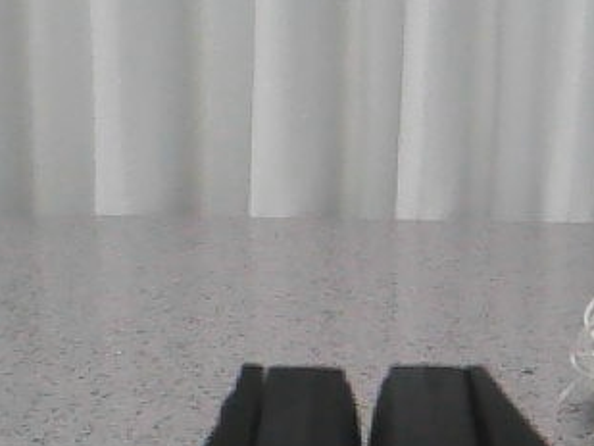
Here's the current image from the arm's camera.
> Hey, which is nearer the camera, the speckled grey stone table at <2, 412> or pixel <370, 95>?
Of the speckled grey stone table at <2, 412> and pixel <370, 95>, the one in front from the camera's view is the speckled grey stone table at <2, 412>.
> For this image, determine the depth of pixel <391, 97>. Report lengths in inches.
Pixel <391, 97> lies at roughly 31.3 in from the camera.
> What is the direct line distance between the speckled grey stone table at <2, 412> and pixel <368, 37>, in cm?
A straight line from the speckled grey stone table at <2, 412> to pixel <368, 37> would be 46.6 cm long.
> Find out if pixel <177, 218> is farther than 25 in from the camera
yes
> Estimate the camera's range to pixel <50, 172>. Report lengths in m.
The distance between the lens and pixel <50, 172> is 0.836 m.
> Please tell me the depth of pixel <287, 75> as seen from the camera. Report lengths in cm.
Looking through the camera, pixel <287, 75> is about 79.2 cm away.
